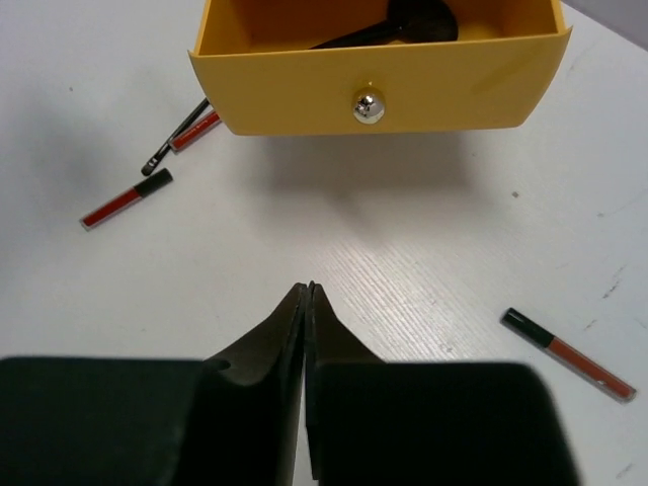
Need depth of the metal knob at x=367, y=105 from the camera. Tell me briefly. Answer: The camera is 25.3 centimetres from the metal knob at x=367, y=105.
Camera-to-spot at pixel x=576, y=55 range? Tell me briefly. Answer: Estimated at 41.1 centimetres.
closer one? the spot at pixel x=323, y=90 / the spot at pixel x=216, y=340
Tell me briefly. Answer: The spot at pixel x=323, y=90 is nearer.
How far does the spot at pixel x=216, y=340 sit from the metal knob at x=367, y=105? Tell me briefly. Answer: Just about 23.7 centimetres.
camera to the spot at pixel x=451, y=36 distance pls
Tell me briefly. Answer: About 30.8 centimetres.
